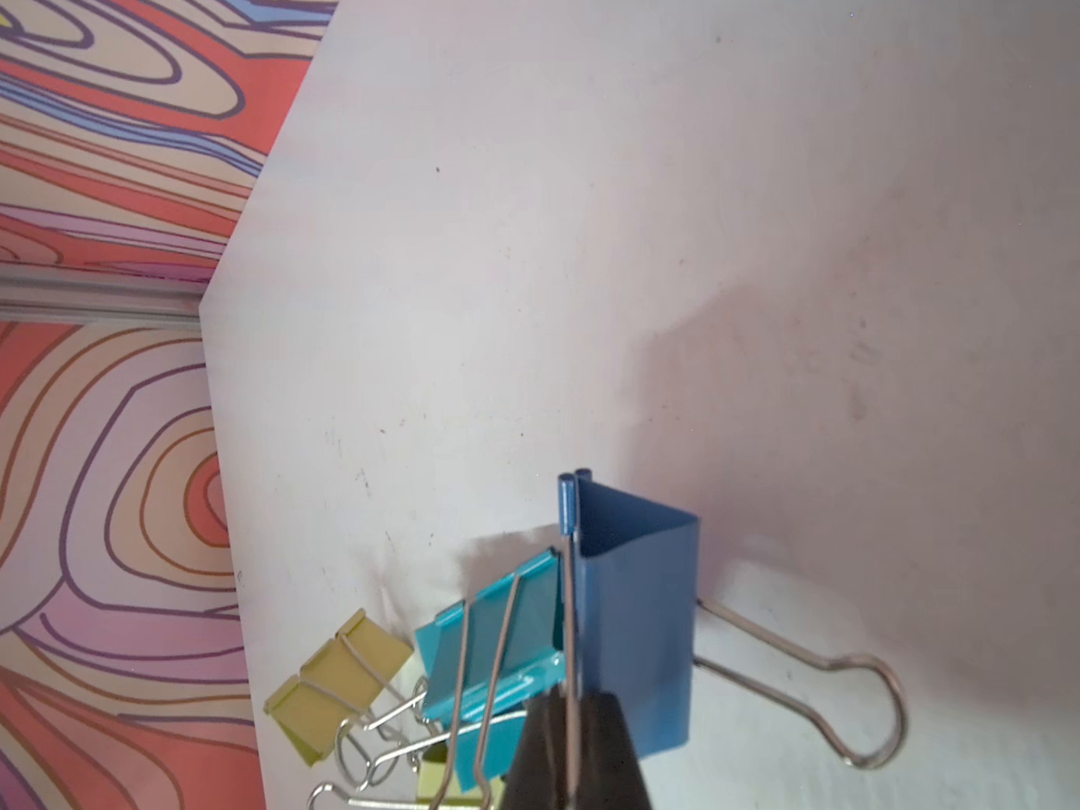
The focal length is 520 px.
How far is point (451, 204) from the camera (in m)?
0.198
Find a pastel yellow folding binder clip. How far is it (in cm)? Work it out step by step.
Pixel: (348, 672)
Edge pixels: (312, 656), (364, 711)
Apparent size = sqrt((364 - 312)^2 + (711 - 656)^2) = 76 px
Real size ≈ 3.3 cm
Distance from the camera = focal length * real size / apparent size = 520 * 3.3 / 76 = 22.6 cm
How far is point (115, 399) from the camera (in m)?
0.486
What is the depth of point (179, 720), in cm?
46.3
